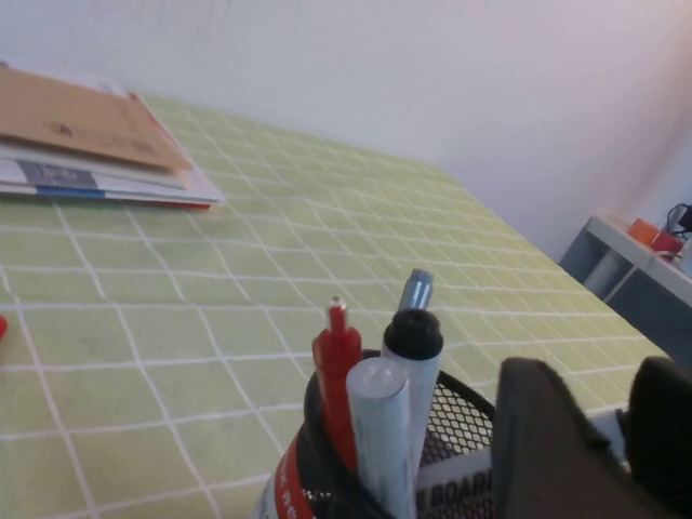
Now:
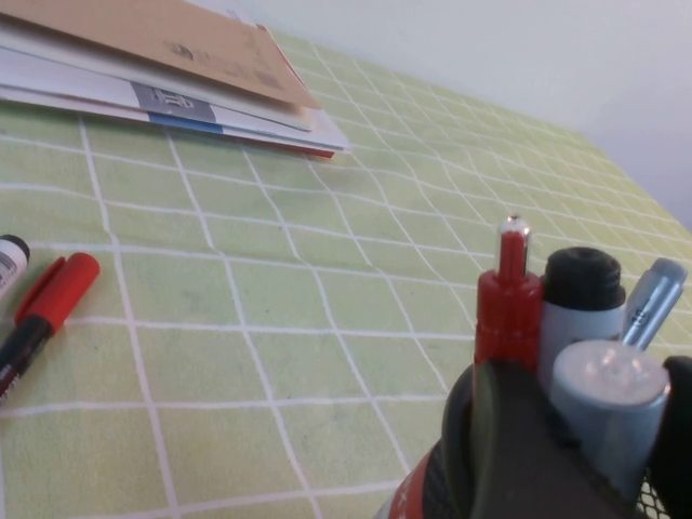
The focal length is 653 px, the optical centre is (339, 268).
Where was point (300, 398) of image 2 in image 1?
[192, 415]
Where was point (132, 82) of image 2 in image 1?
[18, 161]
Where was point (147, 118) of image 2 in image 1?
[35, 191]
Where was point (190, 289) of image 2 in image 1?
[89, 335]
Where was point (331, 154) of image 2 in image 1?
[207, 206]
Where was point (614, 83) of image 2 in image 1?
[458, 121]
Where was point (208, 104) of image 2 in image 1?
[89, 173]
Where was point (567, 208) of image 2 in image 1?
[423, 234]
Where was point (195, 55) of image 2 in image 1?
[73, 132]
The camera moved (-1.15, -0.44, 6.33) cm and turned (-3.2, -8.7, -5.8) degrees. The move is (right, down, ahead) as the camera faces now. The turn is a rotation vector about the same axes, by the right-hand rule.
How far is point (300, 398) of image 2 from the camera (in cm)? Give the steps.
Match in image 1: (192, 415)
Lens distortion: small
With the camera's turn undone = (192, 415) rotated by (3.2, 8.7, 5.8) degrees = (283, 364)
Parallax in y = 364 − 398 = -34 px
Pixels from centre = 364 − 268 = 96 px
Depth = (focal length × move down − pixels from centre × move ahead) / parallax = (653 × (-0.44) − 96 × 6.33) / (-34) = (-287.32 − 607.68) / (-34) = -895 / (-34) = 26.3 cm
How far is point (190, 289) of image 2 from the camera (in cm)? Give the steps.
Match in image 1: (89, 335)
Lens distortion: small
With the camera's turn undone = (89, 335) rotated by (3.2, 8.7, 5.8) degrees = (194, 277)
Parallax in y = 277 − 289 = -12 px
Pixels from centre = 277 − 268 = 9 px
Depth = (focal length × move down − pixels from centre × move ahead) / parallax = (653 × (-0.44) − 9 × 6.33) / (-12) = (-287.32 − 56.97) / (-12) = -344.29 / (-12) = 28.7 cm
